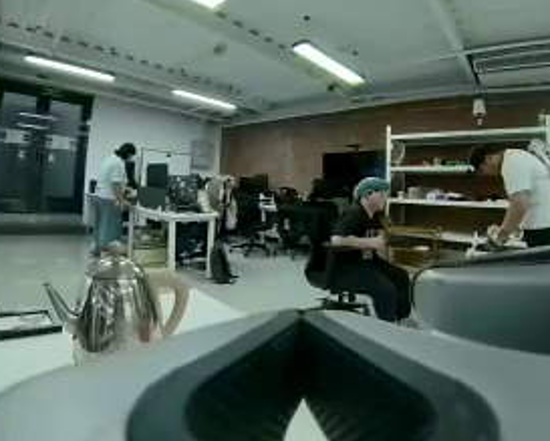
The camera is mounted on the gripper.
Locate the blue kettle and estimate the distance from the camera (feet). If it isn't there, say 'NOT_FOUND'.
NOT_FOUND
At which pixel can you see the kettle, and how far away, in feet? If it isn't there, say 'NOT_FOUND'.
<115, 305>, 1.5 feet
